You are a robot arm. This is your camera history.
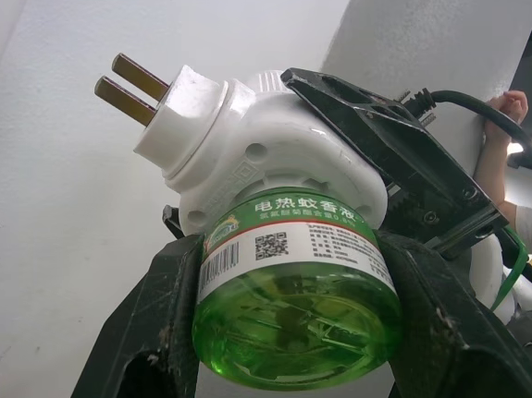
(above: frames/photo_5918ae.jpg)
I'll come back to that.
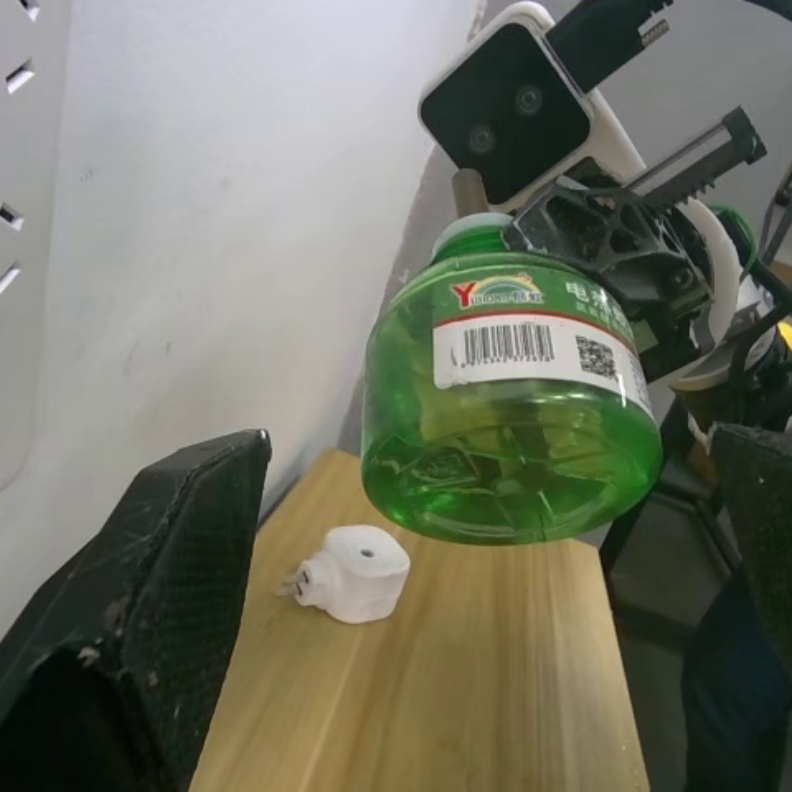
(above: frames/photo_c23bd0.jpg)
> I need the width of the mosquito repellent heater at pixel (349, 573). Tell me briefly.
The true width of the mosquito repellent heater at pixel (349, 573) is 6.5 cm.
